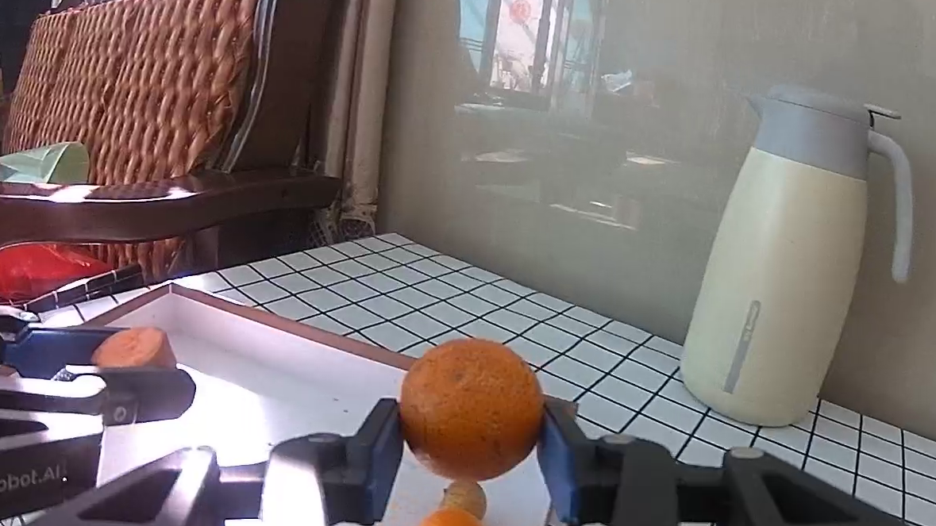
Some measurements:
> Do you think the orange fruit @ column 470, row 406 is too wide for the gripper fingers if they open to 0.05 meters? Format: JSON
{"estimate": false}
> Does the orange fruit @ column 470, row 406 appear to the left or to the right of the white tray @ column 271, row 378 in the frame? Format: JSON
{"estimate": "right"}
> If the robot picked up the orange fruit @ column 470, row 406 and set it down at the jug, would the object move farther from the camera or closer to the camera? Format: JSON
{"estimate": "farther"}
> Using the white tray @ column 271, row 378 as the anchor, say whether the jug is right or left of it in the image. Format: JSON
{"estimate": "right"}
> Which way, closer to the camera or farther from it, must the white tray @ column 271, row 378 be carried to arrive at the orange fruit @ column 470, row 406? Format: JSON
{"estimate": "closer"}
